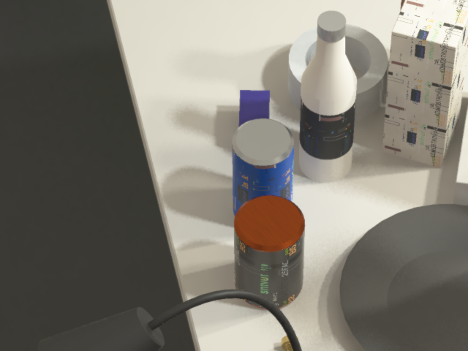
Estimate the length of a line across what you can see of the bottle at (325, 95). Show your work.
Actual span ≈ 5.9 cm
Edge pixels: (300, 95), (355, 97)
Span in the image = √((355 - 300)² + (97 - 95)²) = 55 px
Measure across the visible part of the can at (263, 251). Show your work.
Actual span ≈ 7.2 cm
Edge pixels: (234, 251), (303, 251)
Span in the image = 303 - 234 = 69 px
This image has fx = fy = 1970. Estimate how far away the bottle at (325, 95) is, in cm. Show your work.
Depth = focal length × actual span / span in the image = 1970 × 5.9 / 55 = 211.3 cm
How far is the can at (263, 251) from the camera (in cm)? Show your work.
Depth = focal length × actual span / span in the image = 1970 × 7.2 / 69 = 205.6 cm
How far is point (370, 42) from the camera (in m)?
2.29
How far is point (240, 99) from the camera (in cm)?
224.5
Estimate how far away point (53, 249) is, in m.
2.92
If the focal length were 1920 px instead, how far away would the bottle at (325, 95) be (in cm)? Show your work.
Depth = focal length × actual span / span in the image = 1920 × 5.9 / 55 = 206.0 cm
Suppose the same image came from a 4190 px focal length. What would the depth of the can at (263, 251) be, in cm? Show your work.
Depth = focal length × actual span / span in the image = 4190 × 7.2 / 69 = 437.2 cm
